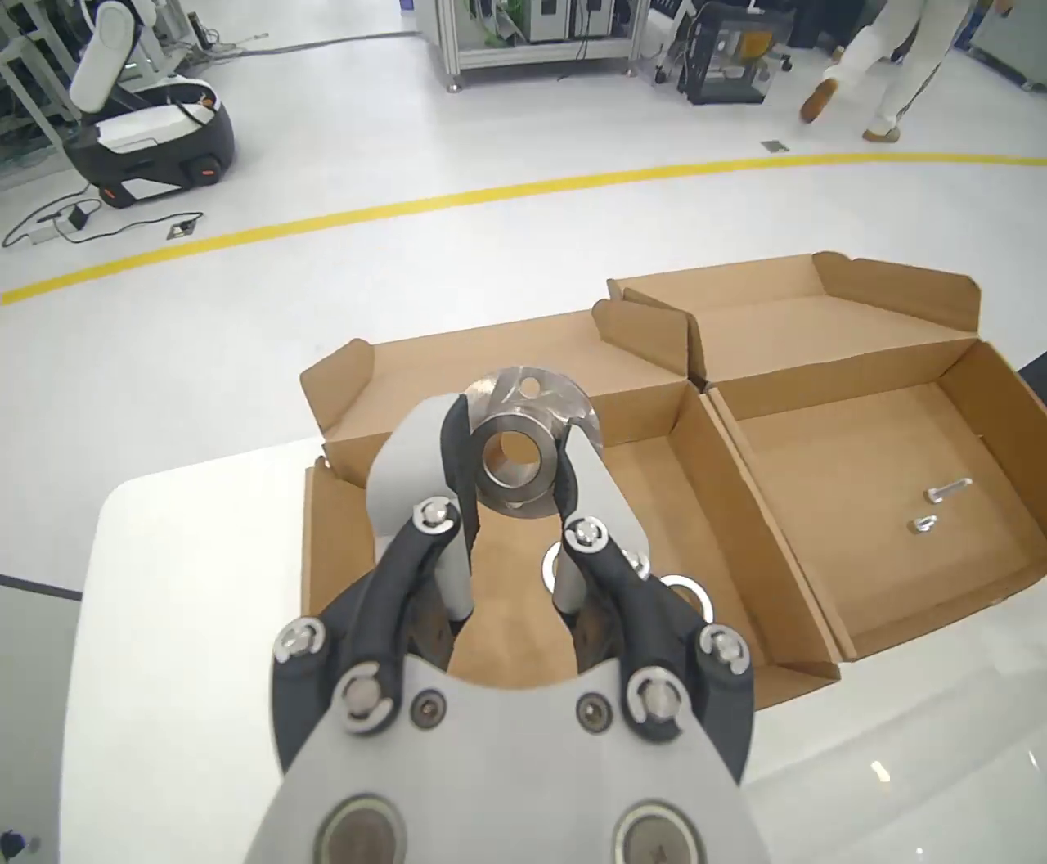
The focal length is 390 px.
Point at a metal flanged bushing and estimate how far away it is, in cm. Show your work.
Position in the image: (532, 403)
Opposite edges: (525, 367), (546, 515)
Span in pixels = √((546 - 525)² + (515 - 367)²) = 149 px
True span ≈ 5.3 cm
Distance = focal length × true span / span in pixels = 390 × 5.3 / 149 = 13.9 cm
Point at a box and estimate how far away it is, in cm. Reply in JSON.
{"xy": [856, 388], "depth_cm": 38.1}
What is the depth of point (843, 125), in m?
2.118
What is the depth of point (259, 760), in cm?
25.1
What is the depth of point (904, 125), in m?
2.182
